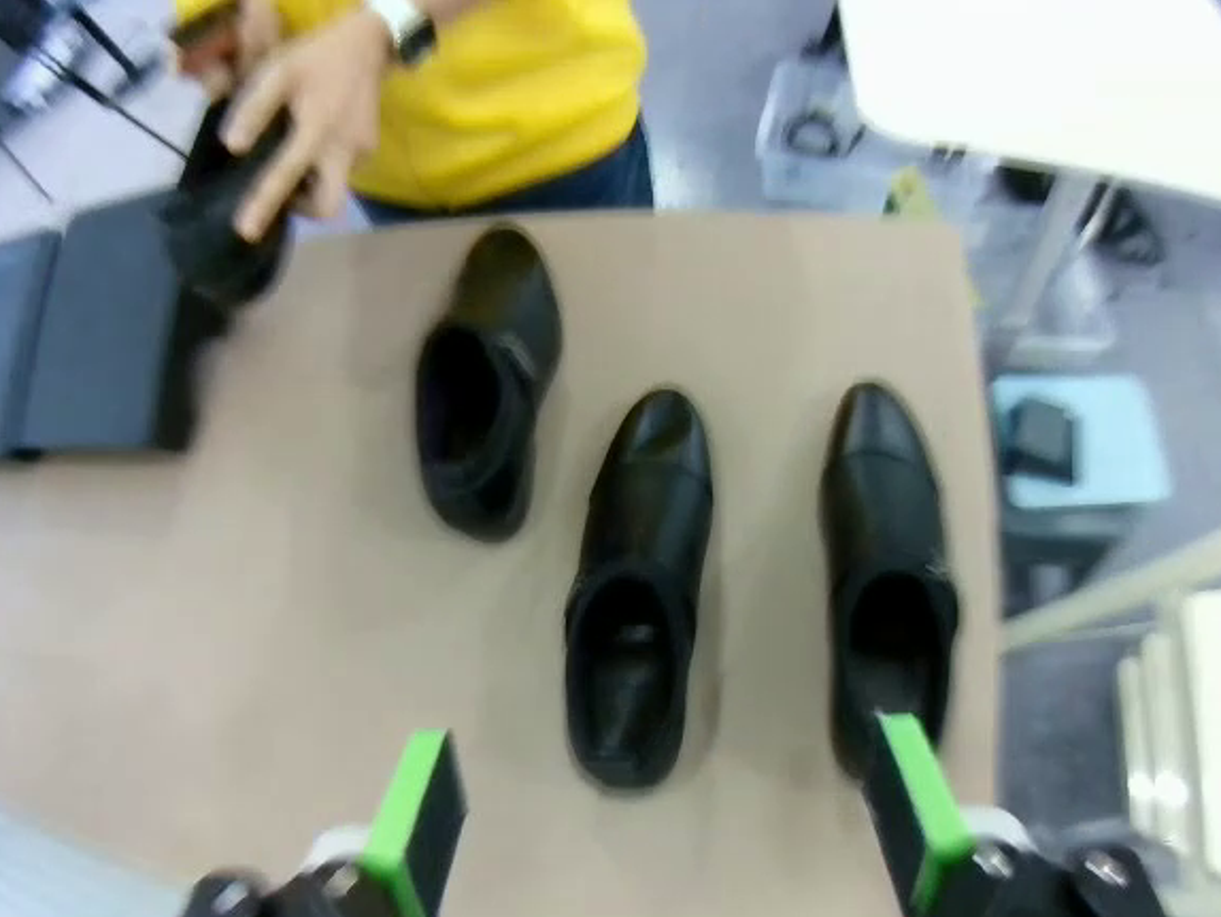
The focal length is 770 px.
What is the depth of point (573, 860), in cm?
47.5
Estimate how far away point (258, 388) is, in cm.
62.3
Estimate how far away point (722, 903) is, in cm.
45.7
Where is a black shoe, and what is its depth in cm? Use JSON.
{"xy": [637, 590], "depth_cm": 46.8}
